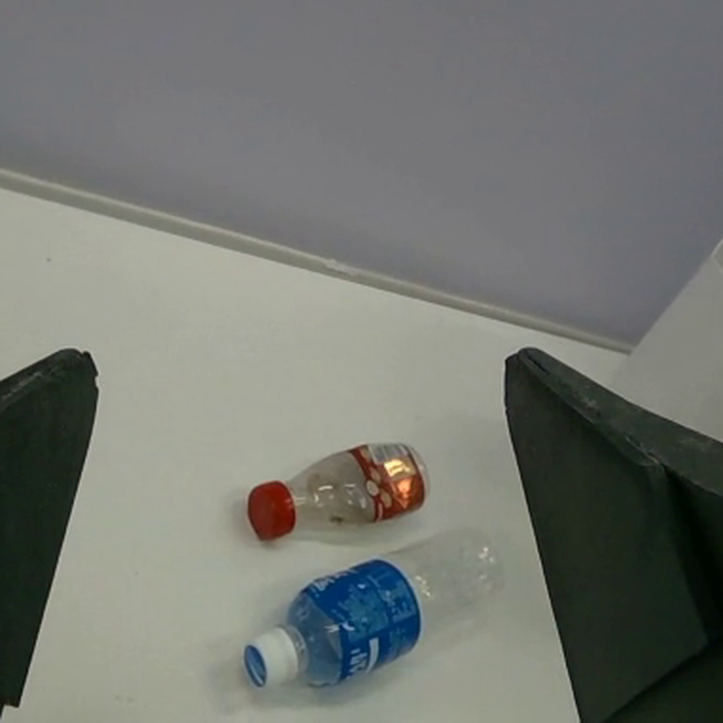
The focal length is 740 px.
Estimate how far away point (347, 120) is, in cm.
76.4
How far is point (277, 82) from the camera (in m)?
0.725
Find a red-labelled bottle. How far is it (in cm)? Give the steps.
Pixel: (368, 485)
Edge pixels: (331, 456), (343, 527)
Size in pixels = sqrt((343 - 331)^2 + (527 - 456)^2) = 72 px
Physical size ≈ 5.3 cm
Distance = focal length * physical size / size in pixels = 740 * 5.3 / 72 = 54.5 cm
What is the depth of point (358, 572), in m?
0.494
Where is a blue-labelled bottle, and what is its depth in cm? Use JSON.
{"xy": [354, 619], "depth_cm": 45.8}
